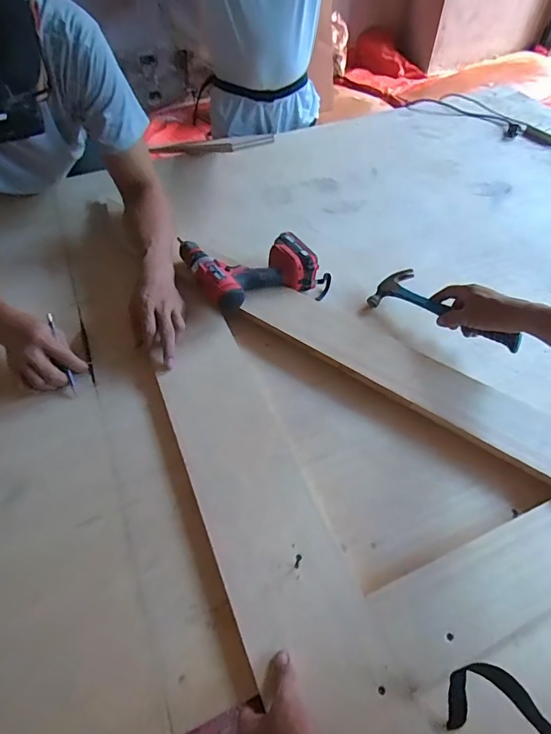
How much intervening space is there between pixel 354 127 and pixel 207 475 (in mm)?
1136

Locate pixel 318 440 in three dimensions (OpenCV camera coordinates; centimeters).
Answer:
(6.7, 11.6, 65.0)

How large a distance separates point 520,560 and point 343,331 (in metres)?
0.419

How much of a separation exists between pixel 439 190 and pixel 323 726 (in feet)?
3.598

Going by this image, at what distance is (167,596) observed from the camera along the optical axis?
530mm

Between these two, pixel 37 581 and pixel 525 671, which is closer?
pixel 525 671

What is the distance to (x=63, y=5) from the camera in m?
0.683

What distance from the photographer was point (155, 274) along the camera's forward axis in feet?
2.431

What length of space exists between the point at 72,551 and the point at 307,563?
0.314 m

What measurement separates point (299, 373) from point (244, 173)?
0.678 meters

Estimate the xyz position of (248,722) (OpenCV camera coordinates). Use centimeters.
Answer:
(-2.8, 36.2, 42.2)

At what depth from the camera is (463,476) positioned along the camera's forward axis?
60.9 cm

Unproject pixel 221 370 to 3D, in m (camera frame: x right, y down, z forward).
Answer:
(-0.093, 0.005, 0.714)

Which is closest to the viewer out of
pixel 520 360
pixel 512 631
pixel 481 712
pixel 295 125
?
pixel 481 712

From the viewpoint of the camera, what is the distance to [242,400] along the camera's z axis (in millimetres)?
679

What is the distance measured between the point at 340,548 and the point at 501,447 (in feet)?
0.907

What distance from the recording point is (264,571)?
1.706 feet

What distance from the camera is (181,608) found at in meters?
0.522

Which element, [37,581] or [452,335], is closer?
[37,581]

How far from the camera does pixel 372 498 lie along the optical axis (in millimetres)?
598

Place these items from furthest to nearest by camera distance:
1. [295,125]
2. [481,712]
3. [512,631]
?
[295,125] → [512,631] → [481,712]

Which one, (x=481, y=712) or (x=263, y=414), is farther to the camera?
(x=263, y=414)

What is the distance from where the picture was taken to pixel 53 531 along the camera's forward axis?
56.8cm
